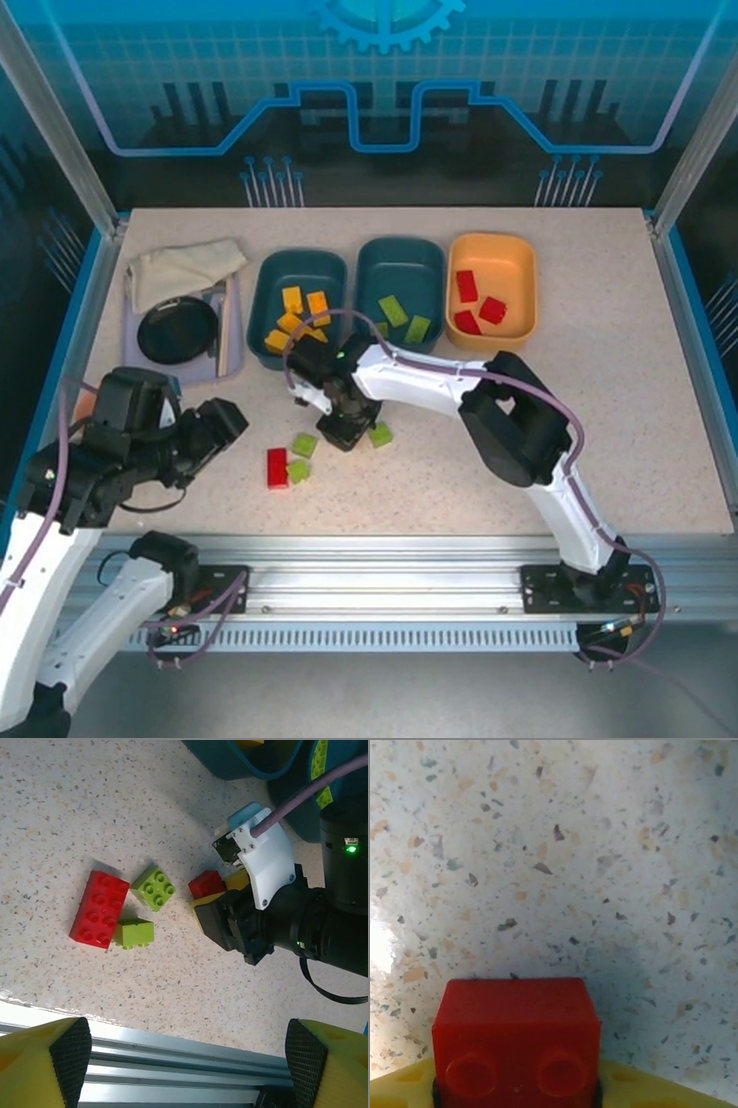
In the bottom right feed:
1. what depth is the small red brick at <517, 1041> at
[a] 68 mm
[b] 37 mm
[a] 68 mm
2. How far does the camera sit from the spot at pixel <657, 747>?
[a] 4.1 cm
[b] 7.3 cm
[b] 7.3 cm
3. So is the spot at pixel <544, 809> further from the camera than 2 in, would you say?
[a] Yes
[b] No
[a] Yes
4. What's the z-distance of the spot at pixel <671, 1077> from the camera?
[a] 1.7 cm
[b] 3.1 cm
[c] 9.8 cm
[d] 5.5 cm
[c] 9.8 cm
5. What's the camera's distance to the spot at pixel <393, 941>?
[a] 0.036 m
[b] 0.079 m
[b] 0.079 m
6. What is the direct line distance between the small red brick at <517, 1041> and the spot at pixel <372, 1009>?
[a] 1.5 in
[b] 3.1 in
[a] 1.5 in
